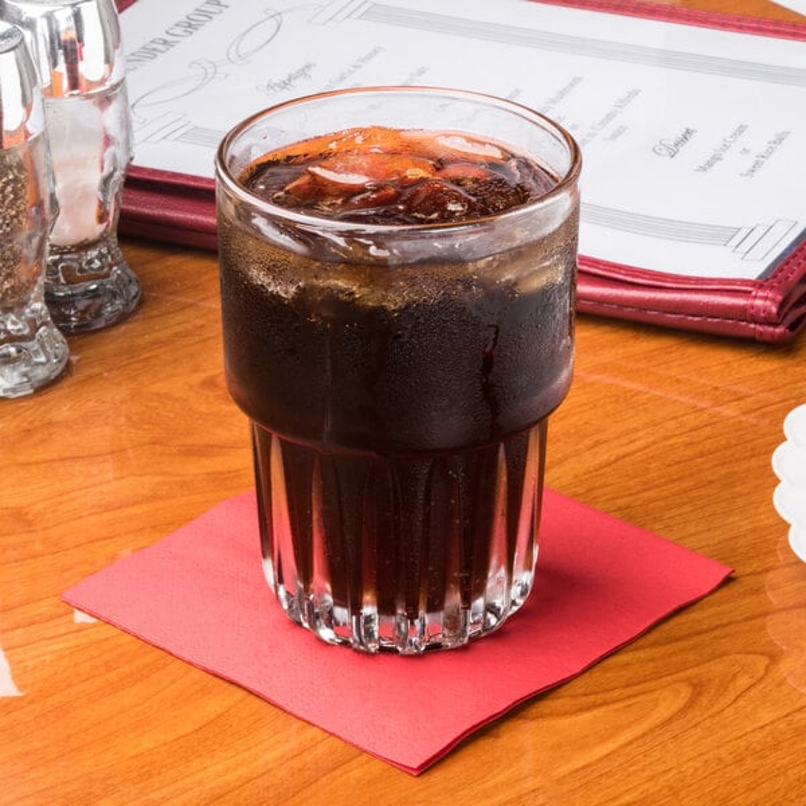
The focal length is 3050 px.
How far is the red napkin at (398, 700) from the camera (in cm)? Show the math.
Endpoints: (66, 591), (721, 583)
Physical size ~ 17.1 cm
Apparent size = sqrt((721 - 66)**2 + (591 - 583)**2) = 655 px
Depth = focal length * physical size / apparent size = 3050 * 17.1 / 655 = 79.6 cm
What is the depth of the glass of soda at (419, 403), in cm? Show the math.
Endpoints: (398, 86), (398, 653)
Physical size ~ 14.3 cm
Apparent size = 653 - 86 = 567 px
Depth = focal length * physical size / apparent size = 3050 * 14.3 / 567 = 76.9 cm
